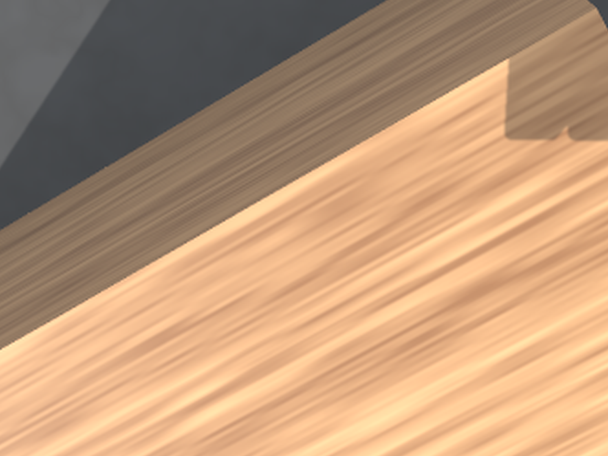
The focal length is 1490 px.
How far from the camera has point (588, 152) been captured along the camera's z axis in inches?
5.70

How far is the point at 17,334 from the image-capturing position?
150mm

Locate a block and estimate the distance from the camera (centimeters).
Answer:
(343, 337), 15.0 centimeters

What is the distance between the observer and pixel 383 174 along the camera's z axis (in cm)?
14.5

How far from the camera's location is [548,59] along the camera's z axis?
0.142 meters

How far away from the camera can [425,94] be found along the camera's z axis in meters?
0.146

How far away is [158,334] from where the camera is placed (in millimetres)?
149
